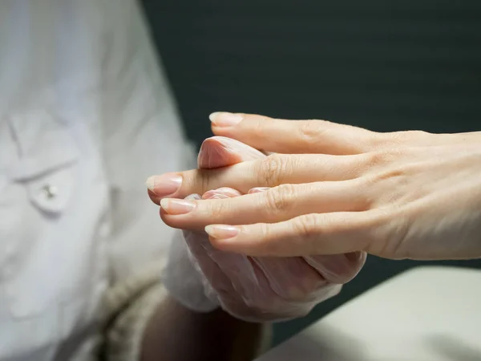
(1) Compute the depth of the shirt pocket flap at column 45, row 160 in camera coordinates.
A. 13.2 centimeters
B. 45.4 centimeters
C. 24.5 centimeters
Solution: B. 45.4 centimeters
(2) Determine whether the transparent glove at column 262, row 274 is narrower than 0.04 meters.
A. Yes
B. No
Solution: B. No
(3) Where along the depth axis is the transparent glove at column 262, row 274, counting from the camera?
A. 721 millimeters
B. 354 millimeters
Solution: B. 354 millimeters
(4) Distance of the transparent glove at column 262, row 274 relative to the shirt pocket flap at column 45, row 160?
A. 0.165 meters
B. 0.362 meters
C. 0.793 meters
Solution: A. 0.165 meters
